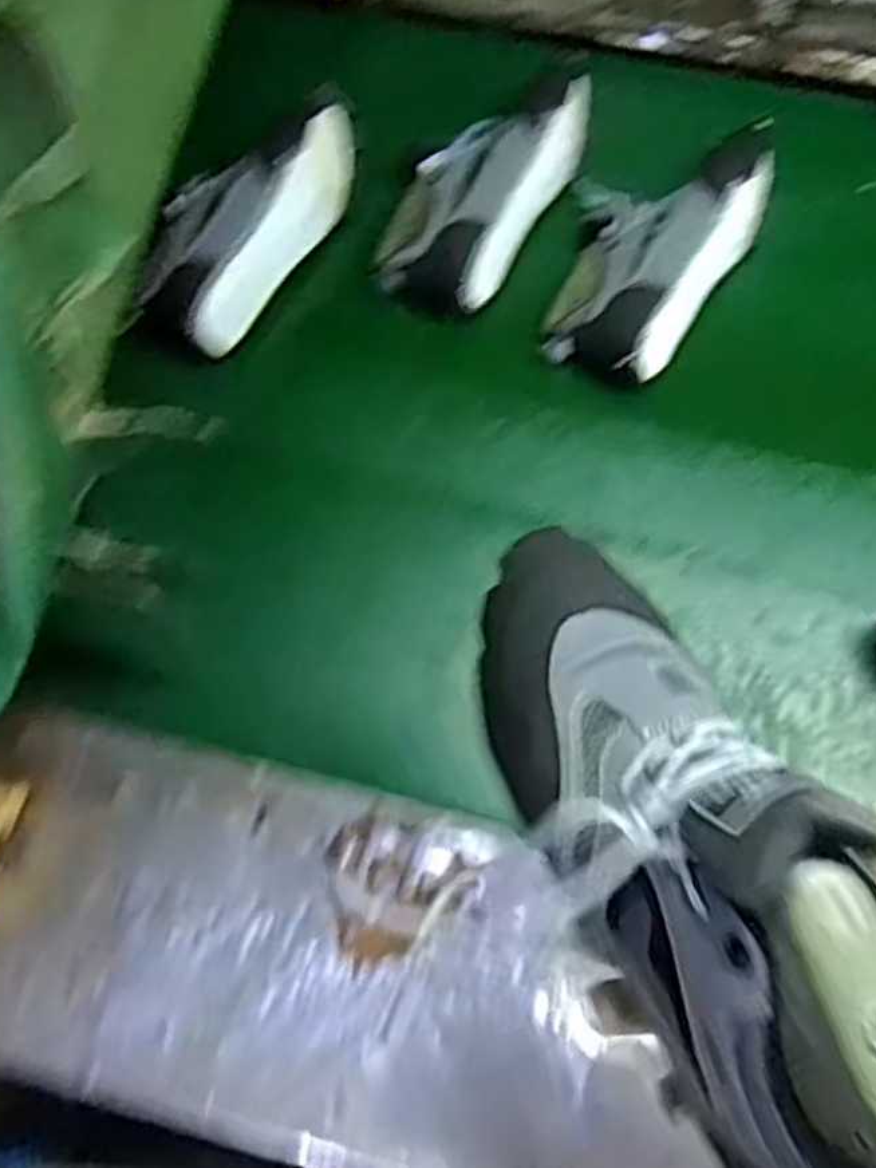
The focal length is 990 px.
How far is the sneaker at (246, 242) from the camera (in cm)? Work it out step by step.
Opposite edges: (339, 94), (153, 322)
Physical size across the line of sight: about 27.3 cm
Size in pixels = sqrt((339 - 153)^2 + (322 - 94)^2) = 294 px
Depth = focal length * physical size / size in pixels = 990 * 27.3 / 294 = 91.9 cm
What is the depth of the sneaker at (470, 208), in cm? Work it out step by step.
Opposite edges: (570, 69), (414, 303)
Physical size across the line of sight: about 26.5 cm
Size in pixels = sqrt((570 - 414)^2 + (303 - 69)^2) = 281 px
Depth = focal length * physical size / size in pixels = 990 * 26.5 / 281 = 93.4 cm
